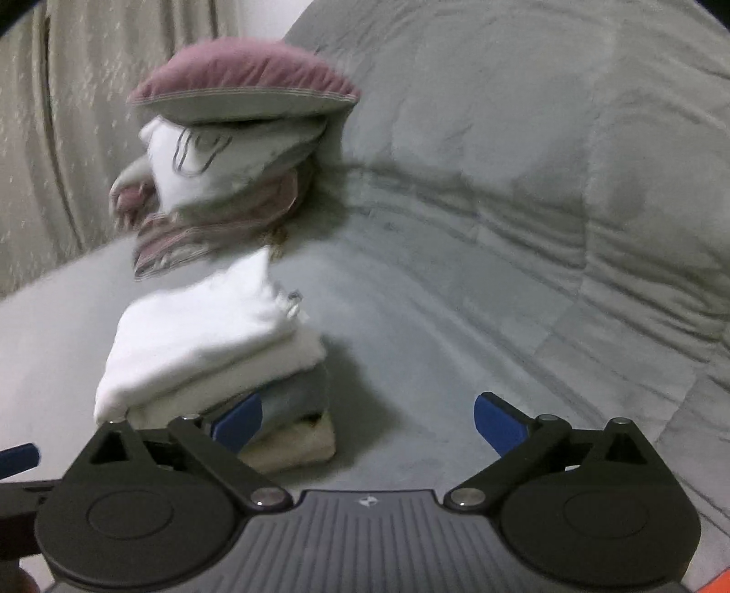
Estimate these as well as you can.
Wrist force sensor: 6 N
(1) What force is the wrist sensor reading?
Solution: The wrist force sensor reads 6 N.
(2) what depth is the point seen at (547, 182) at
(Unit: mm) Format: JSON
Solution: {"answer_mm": 254}
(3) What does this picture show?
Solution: A black gripper with blue-padded fingers faces a grey fabric-covered surface that holds a stack of folded white and grey cloths, with a pile of pillows behind it and curtains at the back.
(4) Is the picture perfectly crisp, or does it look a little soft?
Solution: It looks a little soft, with fine details smoothed over.
